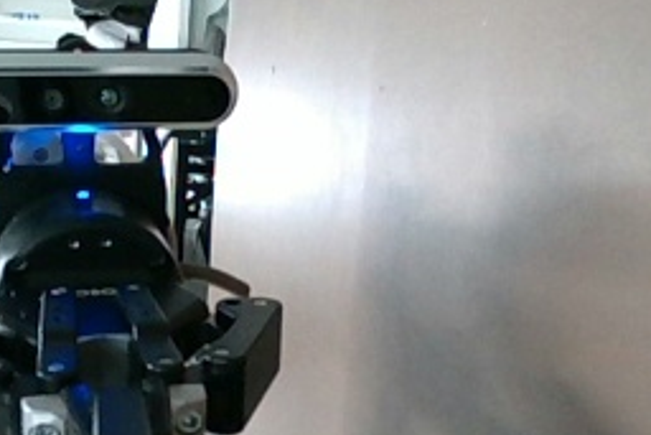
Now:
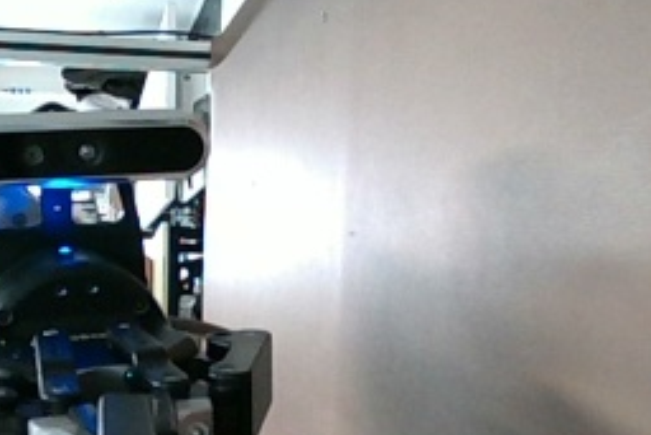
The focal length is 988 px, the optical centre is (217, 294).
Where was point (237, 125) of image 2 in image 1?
[257, 15]
